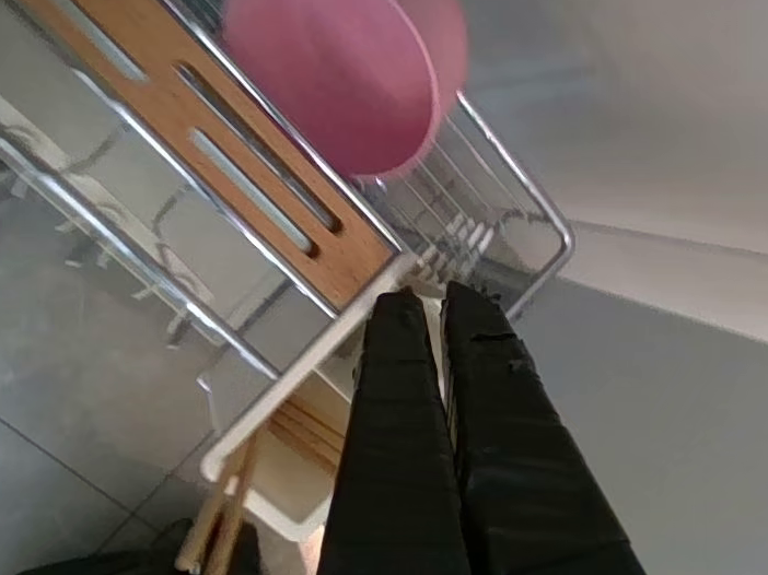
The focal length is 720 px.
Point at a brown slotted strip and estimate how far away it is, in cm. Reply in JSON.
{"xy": [124, 7], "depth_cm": 33.0}
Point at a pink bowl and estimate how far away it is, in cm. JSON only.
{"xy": [323, 39], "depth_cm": 36.6}
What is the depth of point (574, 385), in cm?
47.5
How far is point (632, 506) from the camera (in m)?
0.380
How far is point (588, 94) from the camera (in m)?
0.471
